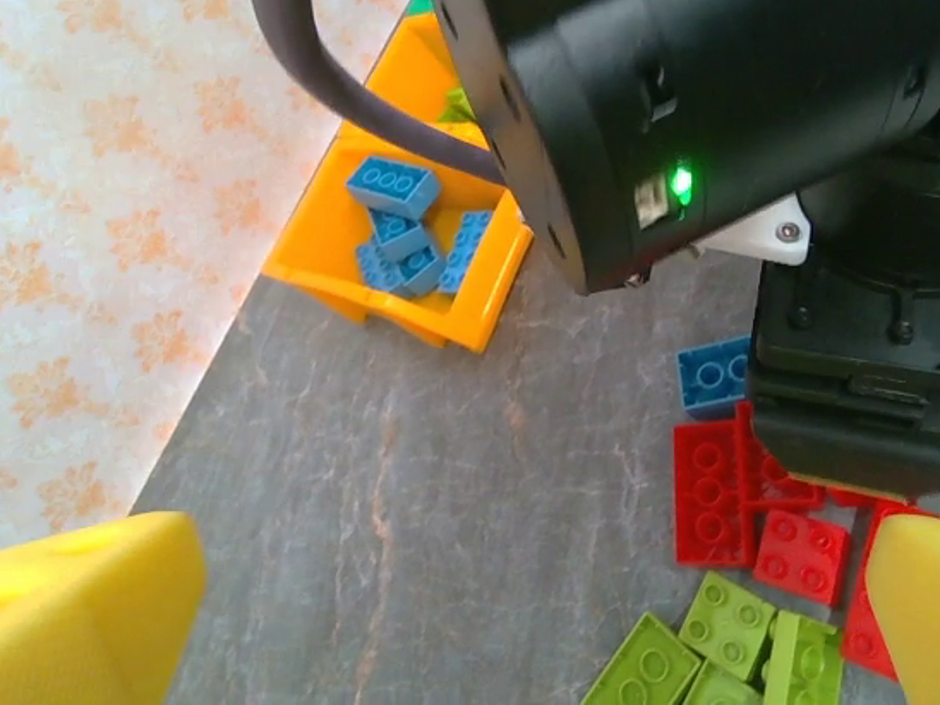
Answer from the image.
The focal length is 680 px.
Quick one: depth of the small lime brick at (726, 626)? 28.1 cm
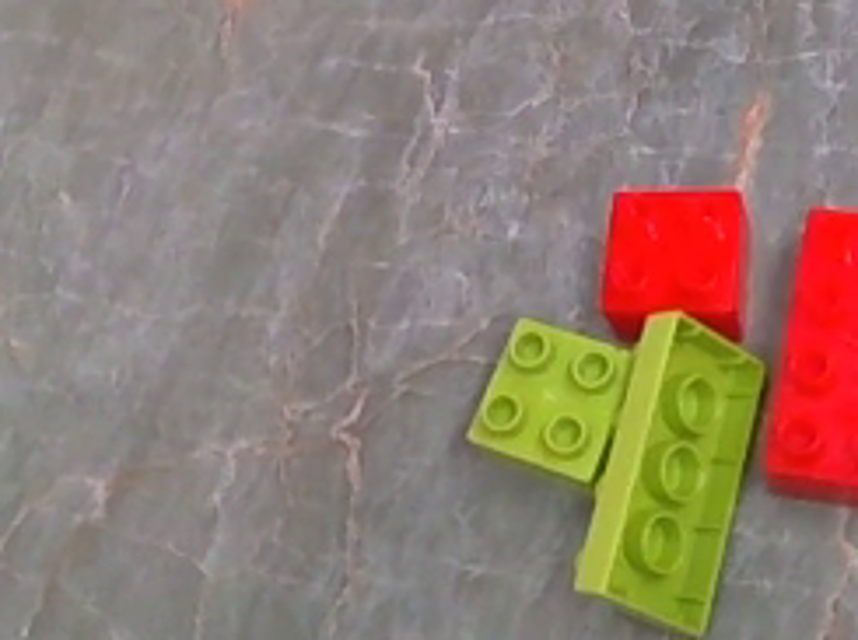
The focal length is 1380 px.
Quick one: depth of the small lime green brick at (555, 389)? 31.5 cm
